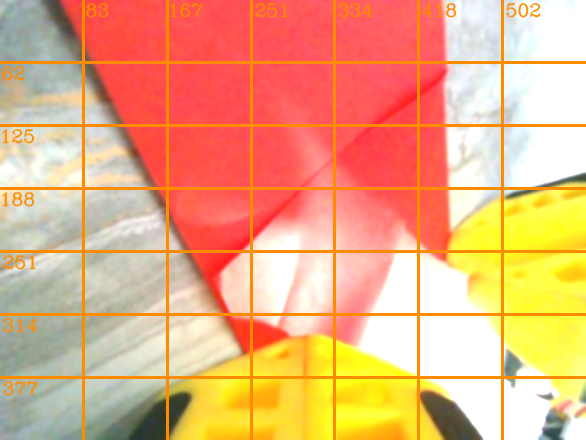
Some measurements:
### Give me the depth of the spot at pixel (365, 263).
4.1 inches

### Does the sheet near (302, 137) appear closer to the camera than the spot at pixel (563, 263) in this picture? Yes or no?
yes

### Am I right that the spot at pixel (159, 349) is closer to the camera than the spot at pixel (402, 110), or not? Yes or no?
yes

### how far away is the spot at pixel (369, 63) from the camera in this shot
3.4 inches

